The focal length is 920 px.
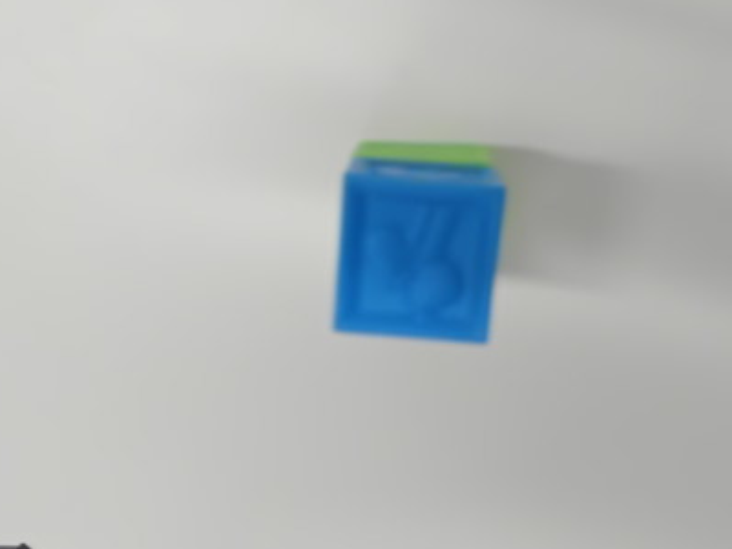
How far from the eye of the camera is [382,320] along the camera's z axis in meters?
0.31

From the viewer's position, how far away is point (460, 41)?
39.2 cm

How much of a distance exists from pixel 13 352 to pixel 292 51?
18.8 cm

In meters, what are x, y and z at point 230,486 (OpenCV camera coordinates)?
(-0.065, 0.102, 0.445)

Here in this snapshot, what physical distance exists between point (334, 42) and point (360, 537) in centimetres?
23.1

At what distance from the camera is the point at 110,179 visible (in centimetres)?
41.5

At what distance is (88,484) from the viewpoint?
44.9cm

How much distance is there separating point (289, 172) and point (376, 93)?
0.05m

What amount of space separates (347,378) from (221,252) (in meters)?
0.08

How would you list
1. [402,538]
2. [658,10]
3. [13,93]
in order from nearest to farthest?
[658,10] → [13,93] → [402,538]

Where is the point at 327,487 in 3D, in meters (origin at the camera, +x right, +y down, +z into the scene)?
(-0.019, 0.103, 0.441)

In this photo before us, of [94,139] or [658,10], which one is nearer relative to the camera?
[658,10]

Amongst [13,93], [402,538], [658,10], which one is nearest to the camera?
[658,10]

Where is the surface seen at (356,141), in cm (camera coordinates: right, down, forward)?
(-0.4, -5.7, 40.4)

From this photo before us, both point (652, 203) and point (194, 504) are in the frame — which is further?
point (194, 504)

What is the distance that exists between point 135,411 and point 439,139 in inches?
7.45

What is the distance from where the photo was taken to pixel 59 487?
450mm

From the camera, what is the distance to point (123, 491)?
0.45 meters

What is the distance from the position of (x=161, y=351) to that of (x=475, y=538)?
175 mm

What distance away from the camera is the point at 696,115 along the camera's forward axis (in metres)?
0.39

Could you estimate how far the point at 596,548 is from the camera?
0.44 metres

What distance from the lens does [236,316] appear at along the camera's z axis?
1.395 feet

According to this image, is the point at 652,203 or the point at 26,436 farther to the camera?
the point at 26,436
